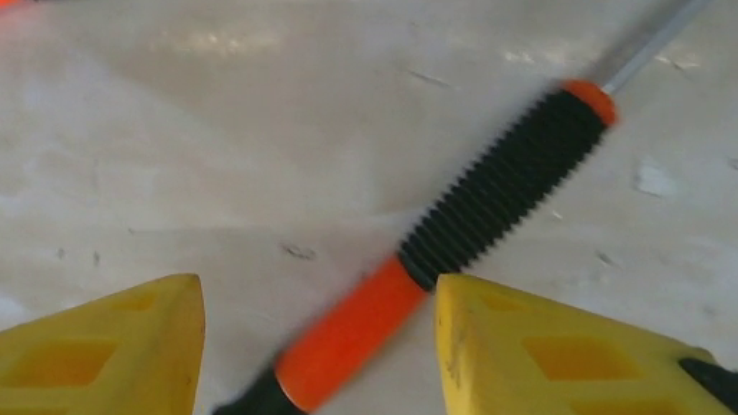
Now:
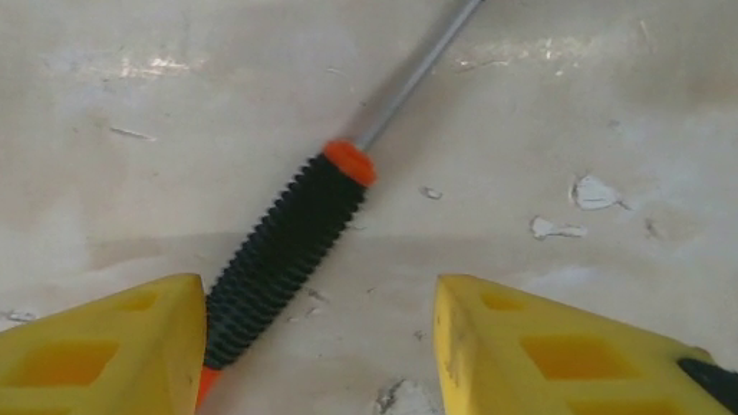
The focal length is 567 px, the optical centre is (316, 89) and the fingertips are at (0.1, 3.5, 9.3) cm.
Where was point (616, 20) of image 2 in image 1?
out of view
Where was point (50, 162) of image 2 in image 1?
[347, 103]
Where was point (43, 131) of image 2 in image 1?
[344, 70]
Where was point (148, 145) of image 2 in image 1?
[449, 93]
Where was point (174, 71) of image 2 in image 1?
[484, 20]
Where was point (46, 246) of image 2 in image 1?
[334, 186]
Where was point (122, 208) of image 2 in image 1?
[415, 155]
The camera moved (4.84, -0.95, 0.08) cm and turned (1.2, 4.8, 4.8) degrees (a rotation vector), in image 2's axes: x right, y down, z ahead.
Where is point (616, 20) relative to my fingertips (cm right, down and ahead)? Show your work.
In image 1: out of view, so can't triangulate
Depth ≈ 10.7 cm
Right of the camera = (x - centre x) × depth / focal length = (616 - 316) × 10.7 / 567 = 5.7 cm
Down from the camera = (y - centre y) × depth / focal length = (20 - 89) × 10.7 / 567 = -1.3 cm
From the fingertips = (right, down, depth) - fingertips = (5.7, -1.3, 10.7) - (0.1, 3.5, 9.3) = (5.6, -4.8, 1.4) cm
Is that point where the fingertips would close? no
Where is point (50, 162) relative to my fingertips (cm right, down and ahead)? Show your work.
In image 1: (347, 103)
Lens distortion: small
Without the rotation = (347, 103) rotated by (-1.2, -4.8, -4.8) degrees = (301, 114)
Disparity in x = 301 - 50 = 251 px
Pixels from centre = 301 - 316 = -15 px
Depth = (focal length × move right - pixels from centre × move ahead) / disparity = (567 × 4.84 - (-15) × 0.08) / 251 = (2744.28 - (-1.2)) / 251 = 2745.48 / 251 = 10.9 cm
Right of the camera = (x - centre x) × depth / focal length = (50 - 316) × 10.9 / 567 = -5.1 cm
Down from the camera = (y - centre y) × depth / focal length = (162 - 89) × 10.9 / 567 = 1.4 cm
From the fingertips = (right, down, depth) - fingertips = (-5.1, 1.4, 10.9) - (0.1, 3.5, 9.3) = (-5.2, -2.1, 1.6) cm
Is that point where the fingertips would close? no
